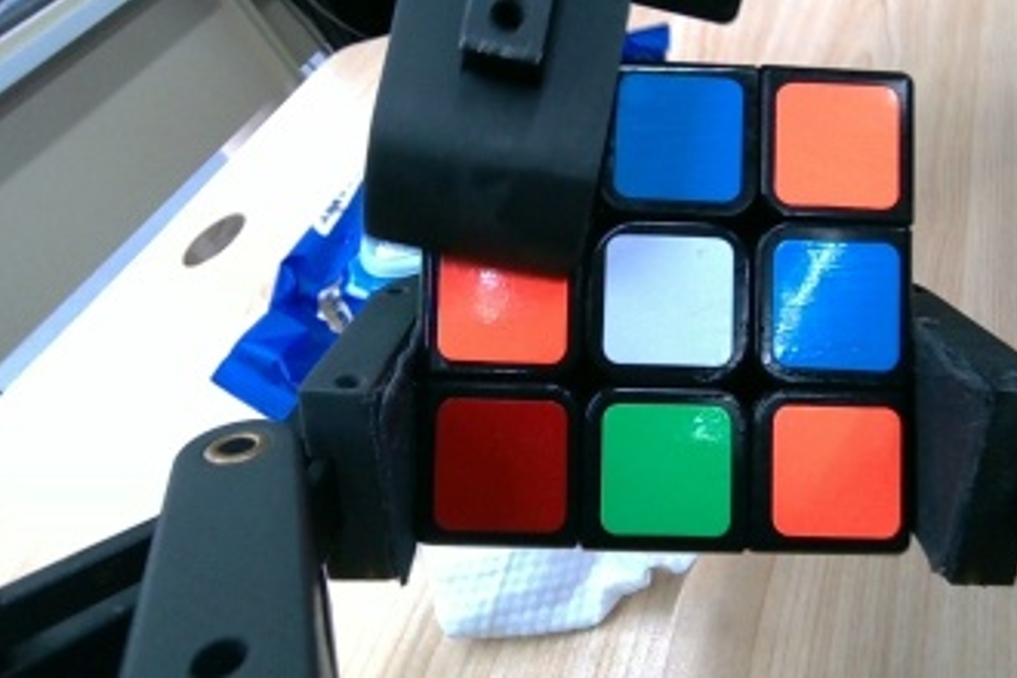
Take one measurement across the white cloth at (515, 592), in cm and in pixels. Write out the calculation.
True size ≈ 5.9 cm
Opposite edges: (432, 597), (645, 586)
Size in the image = √((645 - 432)² + (597 - 586)²) = 213 px
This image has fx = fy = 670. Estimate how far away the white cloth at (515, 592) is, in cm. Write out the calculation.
Distance from the camera = focal length × true size / size in the image = 670 × 5.9 / 213 = 18.6 cm
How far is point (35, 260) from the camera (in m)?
1.32
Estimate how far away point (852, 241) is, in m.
0.09
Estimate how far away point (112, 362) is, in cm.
38.4
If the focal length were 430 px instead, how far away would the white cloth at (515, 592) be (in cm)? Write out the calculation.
Distance from the camera = focal length × true size / size in the image = 430 × 5.9 / 213 = 11.9 cm
